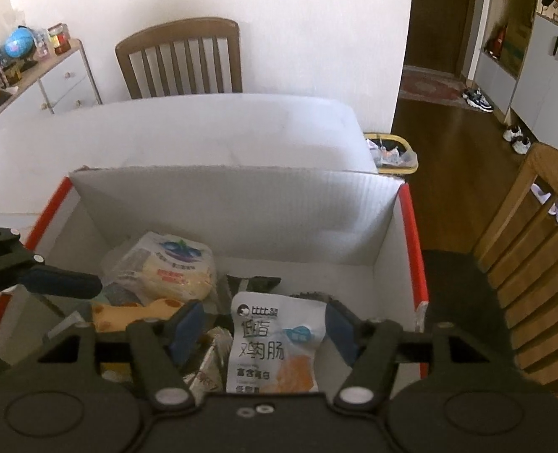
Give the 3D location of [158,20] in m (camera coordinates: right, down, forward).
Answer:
(-0.417, -0.735, 0.873)

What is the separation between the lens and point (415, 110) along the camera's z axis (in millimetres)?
1815

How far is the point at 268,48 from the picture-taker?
0.964 metres

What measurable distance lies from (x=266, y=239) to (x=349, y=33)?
962mm

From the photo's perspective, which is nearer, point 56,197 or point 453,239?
point 56,197

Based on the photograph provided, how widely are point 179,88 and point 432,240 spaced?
3.830 ft

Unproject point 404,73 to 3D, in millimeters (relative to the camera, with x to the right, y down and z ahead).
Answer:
(1015, -1221, 2141)

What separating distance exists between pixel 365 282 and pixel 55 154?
50.2cm

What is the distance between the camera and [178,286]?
0.203m

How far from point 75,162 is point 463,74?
285.0cm

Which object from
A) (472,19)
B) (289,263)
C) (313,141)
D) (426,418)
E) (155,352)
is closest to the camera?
(426,418)

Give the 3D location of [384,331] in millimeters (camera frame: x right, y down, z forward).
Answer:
(31, 31, 84)

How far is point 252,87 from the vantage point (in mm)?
1086

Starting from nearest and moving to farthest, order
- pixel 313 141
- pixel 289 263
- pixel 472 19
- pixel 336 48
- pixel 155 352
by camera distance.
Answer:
pixel 155 352 < pixel 289 263 < pixel 313 141 < pixel 336 48 < pixel 472 19

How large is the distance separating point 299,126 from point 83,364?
413 millimetres

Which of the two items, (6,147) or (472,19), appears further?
(472,19)

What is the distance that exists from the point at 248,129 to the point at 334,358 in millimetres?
322

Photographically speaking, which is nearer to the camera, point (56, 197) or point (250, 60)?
point (56, 197)

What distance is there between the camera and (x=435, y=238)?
3.946 ft

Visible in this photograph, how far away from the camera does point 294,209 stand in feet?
0.742

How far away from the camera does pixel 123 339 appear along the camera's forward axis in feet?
0.254

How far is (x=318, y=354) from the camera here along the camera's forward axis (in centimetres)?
22.3

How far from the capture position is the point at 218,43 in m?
0.931
